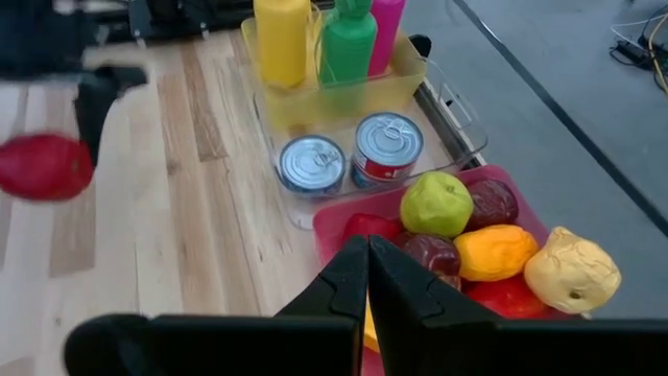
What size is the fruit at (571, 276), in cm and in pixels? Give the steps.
True size ≈ 7.1 cm
Opposite edges: (549, 305), (596, 245)
Apparent size = sqrt((596 - 549)^2 + (305 - 245)^2) = 76 px
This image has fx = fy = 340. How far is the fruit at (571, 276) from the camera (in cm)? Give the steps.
Distance = focal length * true size / apparent size = 340 * 7.1 / 76 = 31.8 cm
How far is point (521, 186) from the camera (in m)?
1.572
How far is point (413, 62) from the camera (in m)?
0.535
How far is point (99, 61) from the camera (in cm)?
55.3
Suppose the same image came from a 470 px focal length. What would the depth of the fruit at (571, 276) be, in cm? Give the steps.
Distance = focal length * true size / apparent size = 470 * 7.1 / 76 = 43.9 cm
